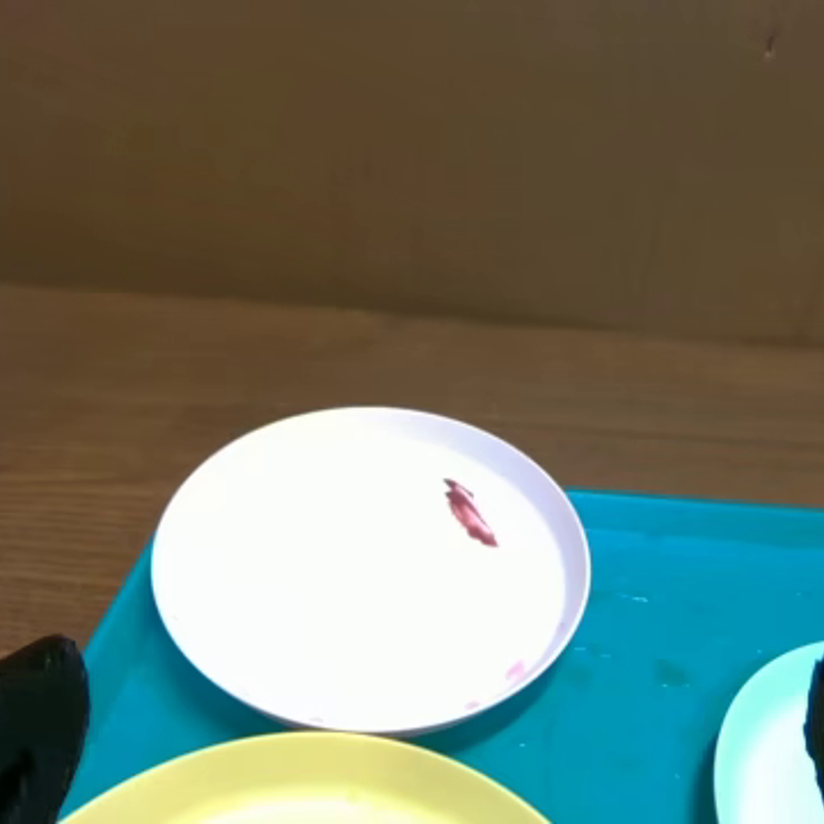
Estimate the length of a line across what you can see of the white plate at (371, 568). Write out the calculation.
Real span ≈ 17.8 cm
Edge pixels: (152, 572), (589, 572)
Apparent span = 589 - 152 = 437 px
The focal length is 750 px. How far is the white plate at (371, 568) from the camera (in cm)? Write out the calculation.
Distance from the camera = focal length · real span / apparent span = 750 · 17.8 / 437 = 30.5 cm
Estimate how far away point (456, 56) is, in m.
0.513
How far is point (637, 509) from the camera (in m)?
0.386
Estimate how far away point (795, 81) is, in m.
0.512
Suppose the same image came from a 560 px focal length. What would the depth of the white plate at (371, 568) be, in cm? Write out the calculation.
Distance from the camera = focal length · real span / apparent span = 560 · 17.8 / 437 = 22.8 cm
